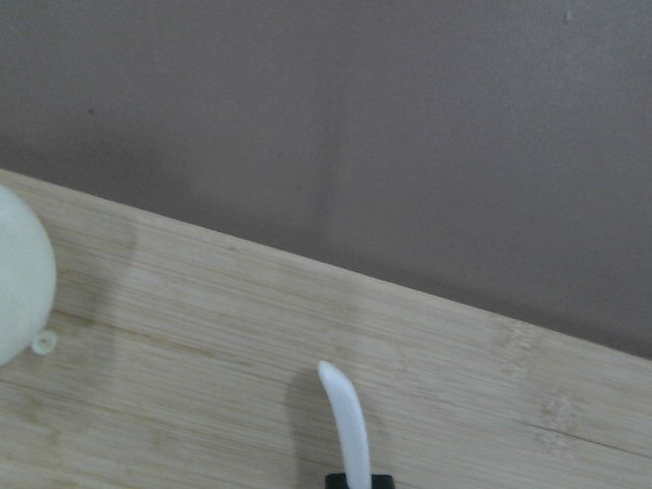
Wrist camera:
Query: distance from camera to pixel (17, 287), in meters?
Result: Roughly 0.124 m.
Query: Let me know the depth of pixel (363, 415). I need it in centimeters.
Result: Roughly 15.9 cm.
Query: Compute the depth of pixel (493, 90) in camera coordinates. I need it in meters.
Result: Roughly 0.183 m.
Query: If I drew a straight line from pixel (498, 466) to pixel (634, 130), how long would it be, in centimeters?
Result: Roughly 14.1 cm.
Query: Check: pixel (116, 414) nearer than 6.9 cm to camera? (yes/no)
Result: No.
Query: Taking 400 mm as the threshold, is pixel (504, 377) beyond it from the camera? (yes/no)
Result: No.
